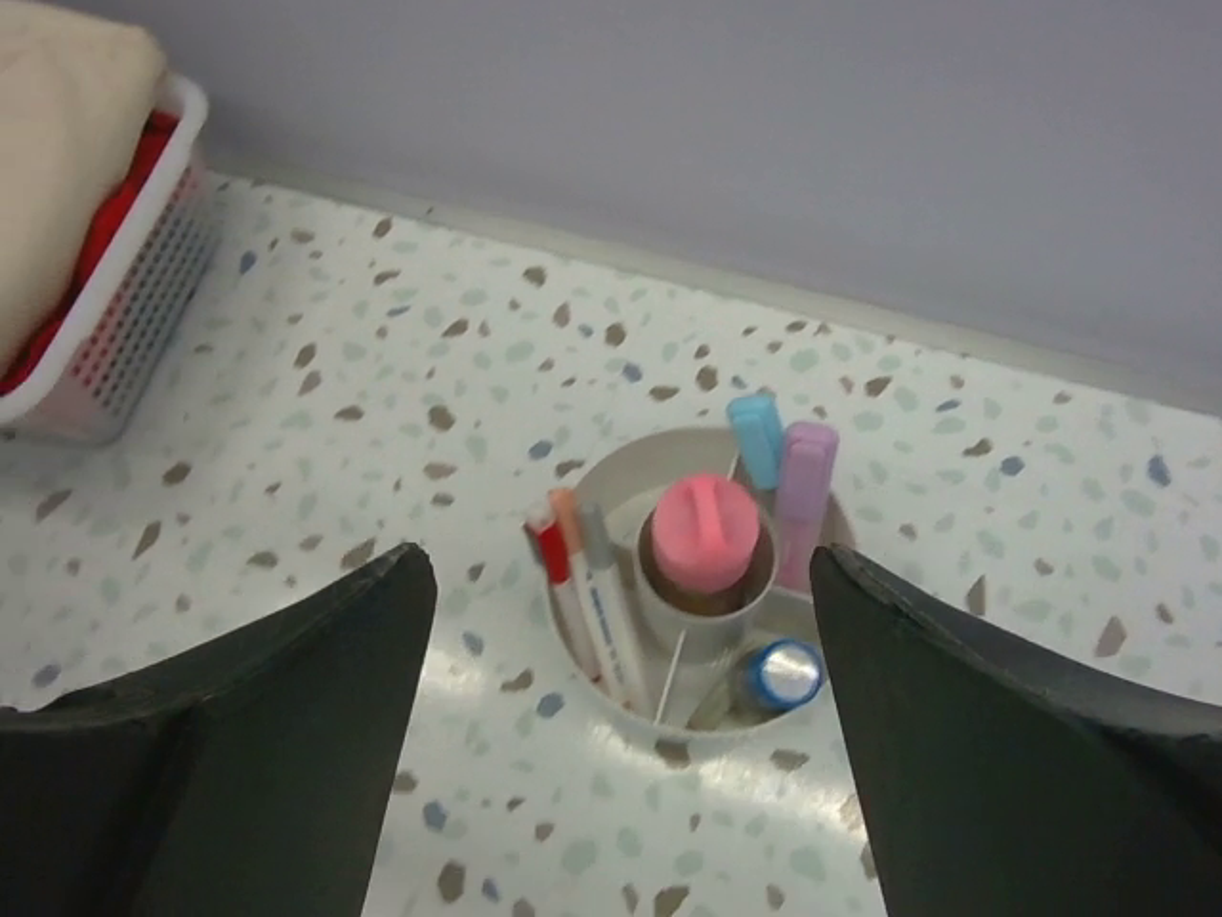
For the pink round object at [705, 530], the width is 4.2 centimetres.
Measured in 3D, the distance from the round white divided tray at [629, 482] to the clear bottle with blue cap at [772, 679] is 12.8 centimetres.
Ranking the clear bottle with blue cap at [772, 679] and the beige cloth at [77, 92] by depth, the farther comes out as the beige cloth.
